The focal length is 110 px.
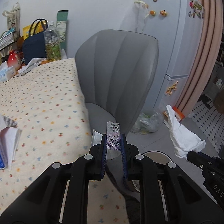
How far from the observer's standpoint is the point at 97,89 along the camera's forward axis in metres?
0.612

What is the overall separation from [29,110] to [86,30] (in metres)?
0.883

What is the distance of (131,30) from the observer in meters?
0.828

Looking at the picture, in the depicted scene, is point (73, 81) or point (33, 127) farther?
point (73, 81)

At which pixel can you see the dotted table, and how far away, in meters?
(44, 96), 0.250 meters

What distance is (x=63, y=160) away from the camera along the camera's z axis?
144 millimetres

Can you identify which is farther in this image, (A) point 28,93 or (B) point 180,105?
(B) point 180,105

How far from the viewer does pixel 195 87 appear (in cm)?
89.2

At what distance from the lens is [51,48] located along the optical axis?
40.4 centimetres

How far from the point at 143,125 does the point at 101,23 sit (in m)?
1.036

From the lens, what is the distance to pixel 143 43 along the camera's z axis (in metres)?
0.353

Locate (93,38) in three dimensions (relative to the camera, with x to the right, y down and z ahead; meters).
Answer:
(-0.105, -0.411, 0.489)

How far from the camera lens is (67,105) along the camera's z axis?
231 millimetres

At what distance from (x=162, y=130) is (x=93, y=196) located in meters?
1.141

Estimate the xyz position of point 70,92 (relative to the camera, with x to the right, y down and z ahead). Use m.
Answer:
(-0.113, -0.054, 0.269)

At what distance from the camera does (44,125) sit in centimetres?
18.5

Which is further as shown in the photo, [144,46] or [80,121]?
[144,46]

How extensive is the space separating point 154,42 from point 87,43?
1.199 feet
